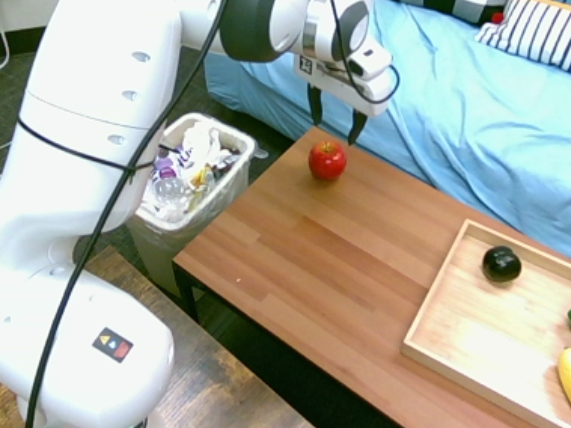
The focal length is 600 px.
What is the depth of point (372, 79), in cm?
98.3
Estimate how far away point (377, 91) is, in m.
0.987
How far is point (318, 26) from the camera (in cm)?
86.7
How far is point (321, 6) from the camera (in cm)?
87.1
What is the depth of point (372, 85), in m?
0.979
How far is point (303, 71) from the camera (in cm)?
110.9
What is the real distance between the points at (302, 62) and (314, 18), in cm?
23.2
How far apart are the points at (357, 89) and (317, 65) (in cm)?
9.9
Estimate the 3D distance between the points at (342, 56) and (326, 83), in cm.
18.5
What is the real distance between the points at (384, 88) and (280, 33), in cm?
52.8
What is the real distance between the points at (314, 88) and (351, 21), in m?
0.265
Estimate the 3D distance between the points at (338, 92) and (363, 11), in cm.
20.1
